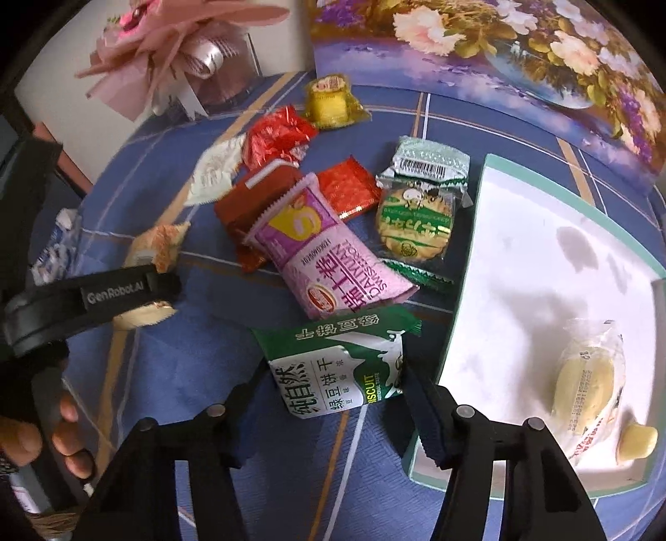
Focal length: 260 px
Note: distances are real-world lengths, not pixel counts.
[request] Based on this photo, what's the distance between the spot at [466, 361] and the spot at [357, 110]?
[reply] roughly 23.9 cm
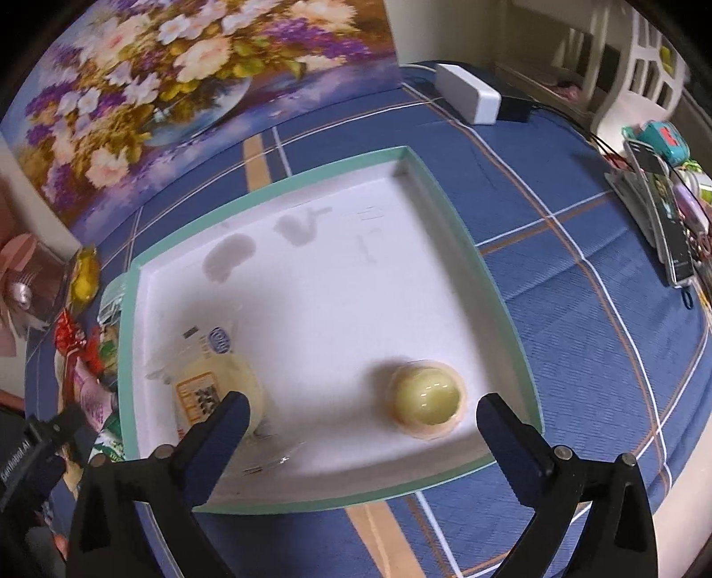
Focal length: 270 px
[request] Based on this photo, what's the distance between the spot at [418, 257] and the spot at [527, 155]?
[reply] roughly 19.2 cm
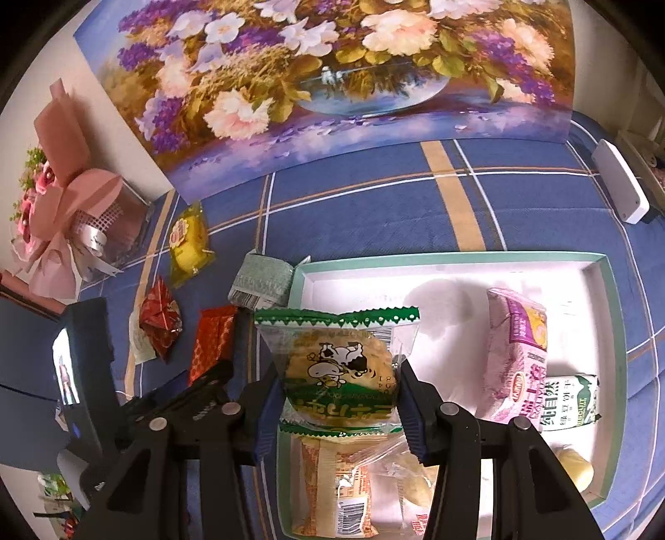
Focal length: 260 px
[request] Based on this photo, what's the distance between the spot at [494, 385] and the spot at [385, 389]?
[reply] roughly 8.8 cm
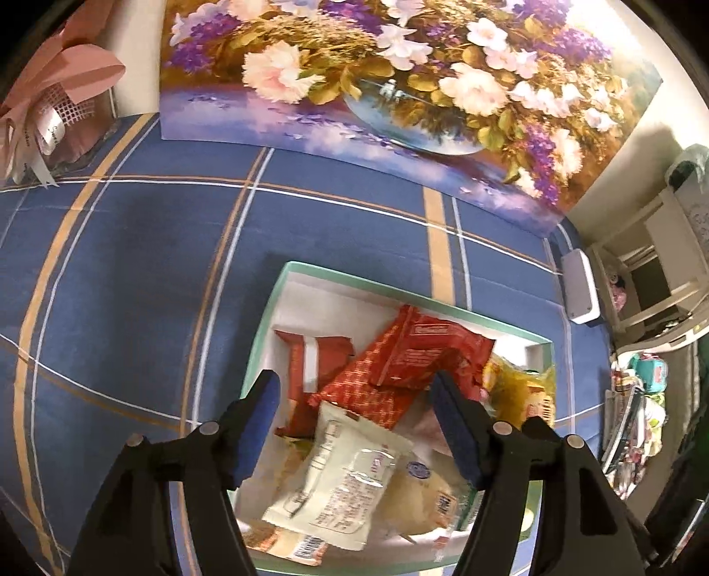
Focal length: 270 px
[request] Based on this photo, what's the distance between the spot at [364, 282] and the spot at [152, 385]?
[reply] roughly 19.1 cm
